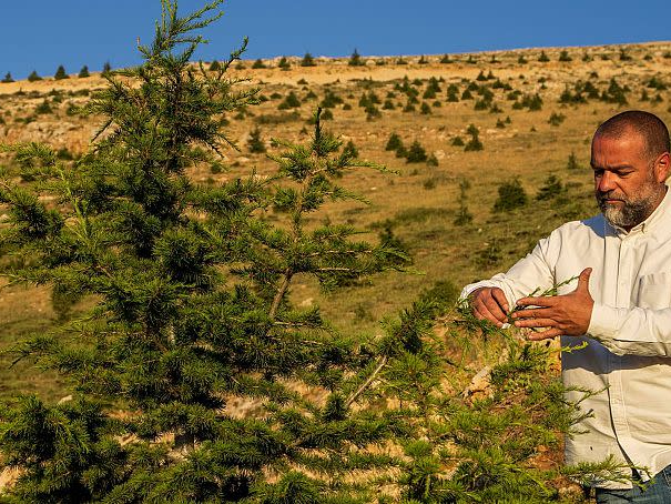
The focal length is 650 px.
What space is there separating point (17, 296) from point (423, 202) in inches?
482

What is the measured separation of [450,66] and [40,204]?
49408mm

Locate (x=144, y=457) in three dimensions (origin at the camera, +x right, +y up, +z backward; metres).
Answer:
(-1.24, -1.34, -4.21)

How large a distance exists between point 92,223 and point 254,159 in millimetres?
23922

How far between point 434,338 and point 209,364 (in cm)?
173

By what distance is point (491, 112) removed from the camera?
107ft

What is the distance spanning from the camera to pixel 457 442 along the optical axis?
2960 mm

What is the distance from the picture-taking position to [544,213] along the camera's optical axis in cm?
1635

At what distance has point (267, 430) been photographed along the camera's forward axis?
12.7 feet

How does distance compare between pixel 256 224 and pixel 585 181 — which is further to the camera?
pixel 585 181

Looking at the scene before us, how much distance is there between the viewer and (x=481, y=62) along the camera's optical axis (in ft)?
171

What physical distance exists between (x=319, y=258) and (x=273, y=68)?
4882 cm

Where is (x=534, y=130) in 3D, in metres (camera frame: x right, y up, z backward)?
(8.80, 5.38, -29.04)

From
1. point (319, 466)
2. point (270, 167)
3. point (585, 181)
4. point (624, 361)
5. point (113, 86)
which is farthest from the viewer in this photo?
point (270, 167)

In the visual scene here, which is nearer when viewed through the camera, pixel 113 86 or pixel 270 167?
pixel 113 86

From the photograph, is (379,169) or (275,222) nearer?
(379,169)

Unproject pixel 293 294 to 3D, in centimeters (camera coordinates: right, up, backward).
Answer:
(-91, -92, -1403)

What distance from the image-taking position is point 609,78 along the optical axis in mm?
40498

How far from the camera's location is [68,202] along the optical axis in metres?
4.60

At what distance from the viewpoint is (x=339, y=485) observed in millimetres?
3722

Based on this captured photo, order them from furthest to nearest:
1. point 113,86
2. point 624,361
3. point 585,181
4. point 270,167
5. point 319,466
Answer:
point 270,167, point 585,181, point 113,86, point 319,466, point 624,361

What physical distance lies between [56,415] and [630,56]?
5524 cm

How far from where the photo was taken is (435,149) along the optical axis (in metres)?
27.9
